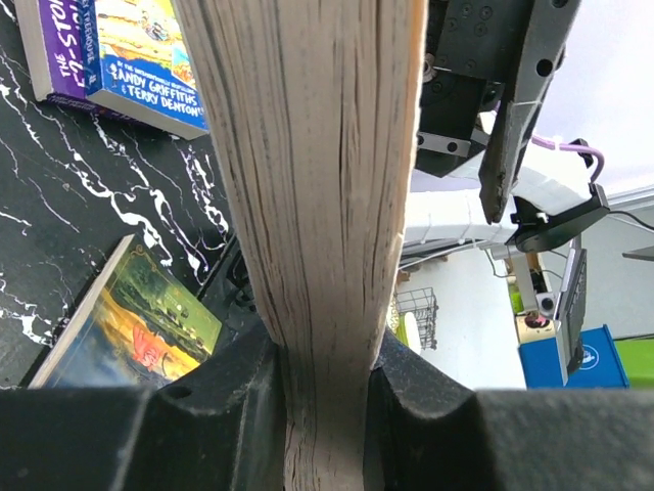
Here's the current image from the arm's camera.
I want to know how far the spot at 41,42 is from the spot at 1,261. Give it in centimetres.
17.9 centimetres

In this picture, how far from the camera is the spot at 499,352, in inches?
106.0 inches

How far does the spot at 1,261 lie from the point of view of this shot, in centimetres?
30.2 centimetres

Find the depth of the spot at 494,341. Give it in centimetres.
273.5 centimetres

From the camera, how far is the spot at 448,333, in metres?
2.824 metres

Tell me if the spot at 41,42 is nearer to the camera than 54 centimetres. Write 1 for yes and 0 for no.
1

